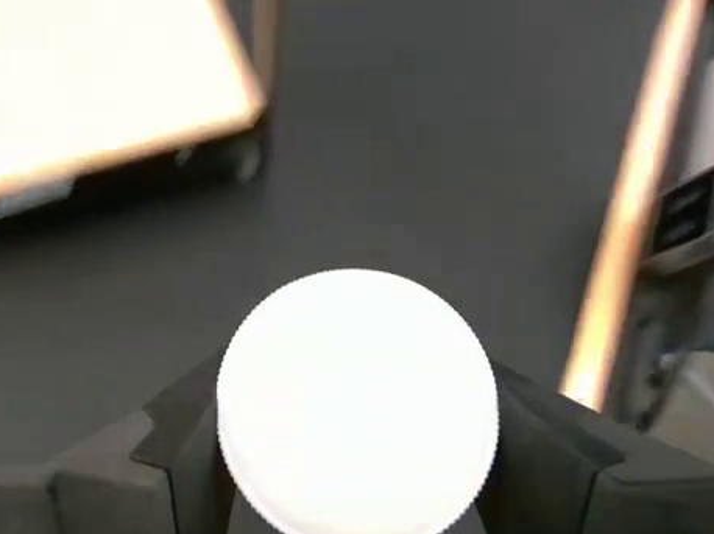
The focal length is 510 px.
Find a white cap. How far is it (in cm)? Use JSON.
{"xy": [359, 414], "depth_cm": 7.3}
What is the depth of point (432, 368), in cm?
7.6
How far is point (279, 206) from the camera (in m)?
0.258
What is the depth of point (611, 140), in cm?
29.1
